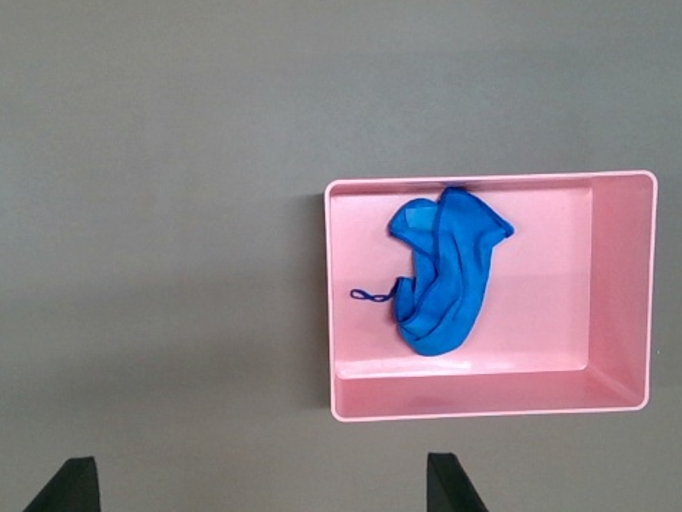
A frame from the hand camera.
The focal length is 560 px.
What's the camera depth reading for the pink bin at (620, 289)? Tell me briefly.

Roughly 0.610 m from the viewpoint.

For this image, determine the depth of the point at (182, 508). Tell me briefly.

About 0.661 m from the camera.

What's the distance from my viewpoint to the bright blue cloth at (440, 275)? Tell me briefly.

0.626 m, roughly.

What's the range from the camera to the point at (550, 130)? Tell me briefly.

Approximately 0.638 m.

What is the distance between the camera and the point at (125, 324)? Tell me briefly.

0.630 m from the camera.

Are the camera and the point at (125, 225) more than 0.4 m apart?

Yep.

Tell me the distance between the camera and the point at (101, 97). Tell me briefly.

Roughly 0.599 m from the viewpoint.

